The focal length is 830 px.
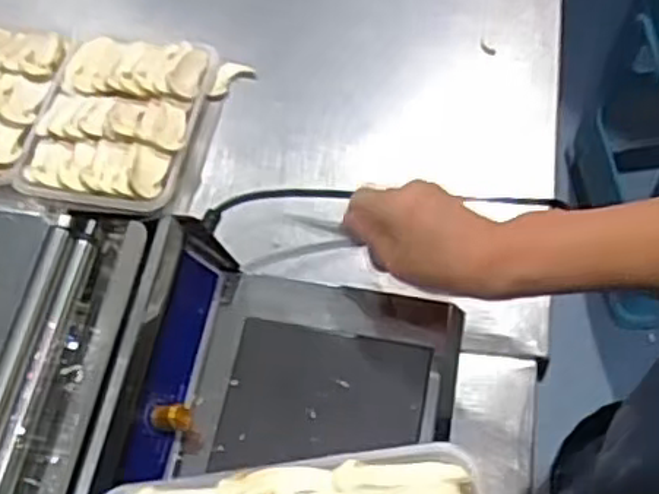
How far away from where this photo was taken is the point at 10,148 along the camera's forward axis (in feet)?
2.270

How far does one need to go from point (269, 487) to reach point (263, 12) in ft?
1.743

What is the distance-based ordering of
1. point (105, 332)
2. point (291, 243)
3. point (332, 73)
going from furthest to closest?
point (332, 73), point (291, 243), point (105, 332)

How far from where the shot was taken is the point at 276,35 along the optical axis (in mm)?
779

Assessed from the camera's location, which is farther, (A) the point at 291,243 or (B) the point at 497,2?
(B) the point at 497,2

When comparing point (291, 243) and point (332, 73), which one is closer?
point (291, 243)

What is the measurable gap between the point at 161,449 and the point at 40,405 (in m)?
0.076

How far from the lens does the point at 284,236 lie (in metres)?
0.654

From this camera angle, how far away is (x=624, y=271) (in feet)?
1.527

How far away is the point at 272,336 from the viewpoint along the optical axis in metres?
0.538

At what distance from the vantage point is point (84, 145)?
2.263 feet

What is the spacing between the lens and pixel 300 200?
0.640 meters

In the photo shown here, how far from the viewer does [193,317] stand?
0.551 m

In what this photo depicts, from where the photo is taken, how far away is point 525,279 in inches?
19.14

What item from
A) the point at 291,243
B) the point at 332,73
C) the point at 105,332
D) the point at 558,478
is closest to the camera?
the point at 558,478

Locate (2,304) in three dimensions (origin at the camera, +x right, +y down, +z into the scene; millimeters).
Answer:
(-202, 37, 514)

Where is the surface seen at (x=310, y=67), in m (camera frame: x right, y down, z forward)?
(-0.017, -0.158, 0.769)

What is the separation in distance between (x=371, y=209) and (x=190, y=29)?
1.130 ft

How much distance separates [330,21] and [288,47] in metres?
0.049

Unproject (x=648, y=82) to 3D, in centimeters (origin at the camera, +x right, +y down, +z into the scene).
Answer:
(55.8, -28.2, 148.2)

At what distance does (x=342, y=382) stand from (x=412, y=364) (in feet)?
0.154

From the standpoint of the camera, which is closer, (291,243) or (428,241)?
(428,241)

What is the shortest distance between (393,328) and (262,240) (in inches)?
5.96
